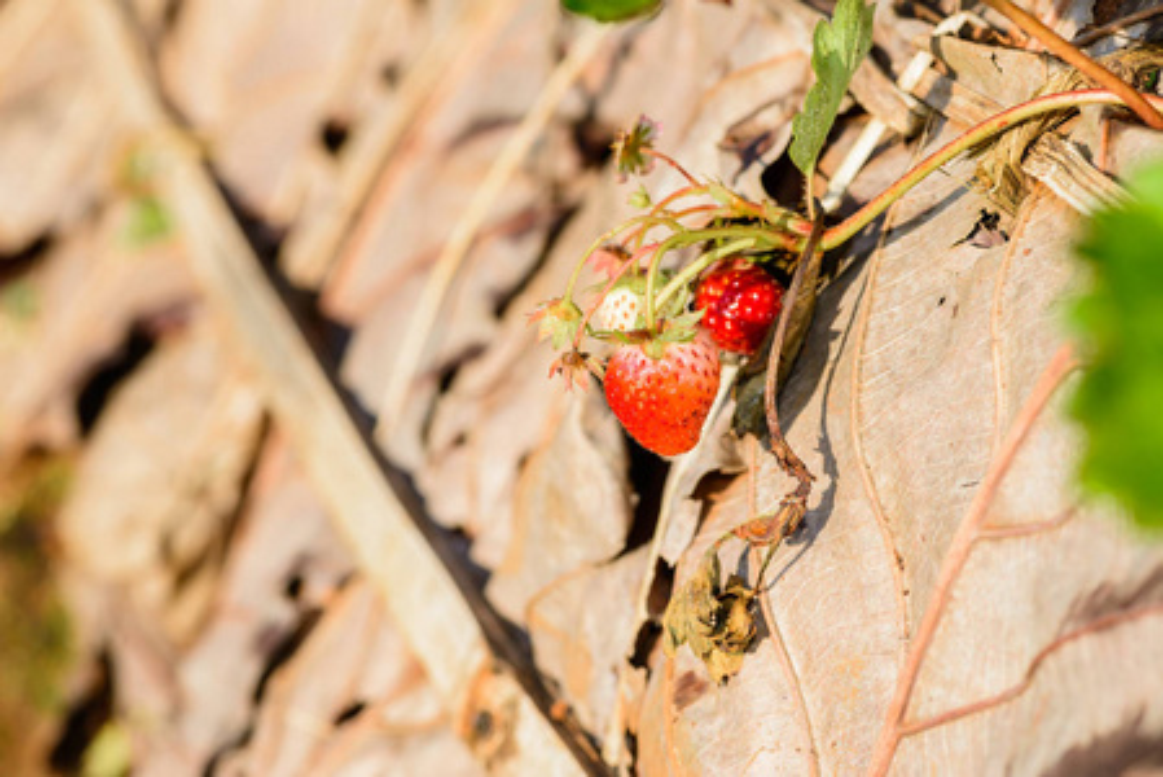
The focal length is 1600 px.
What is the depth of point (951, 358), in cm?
28.5
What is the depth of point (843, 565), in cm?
29.1
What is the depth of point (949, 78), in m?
0.314
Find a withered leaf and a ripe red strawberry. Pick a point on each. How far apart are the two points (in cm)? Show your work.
Withered leaf: at (713, 620), depth: about 30.0 cm
Ripe red strawberry: at (664, 392), depth: about 30.9 cm
Gap in the image plane: about 4.4 cm
Depth gap = 30.9 - 30.0 = 0.9 cm
Total distance = sqrt(gap in the image plane^2 + depth gap^2) = sqrt(4.4^2 + 0.9^2) = 4.5 cm
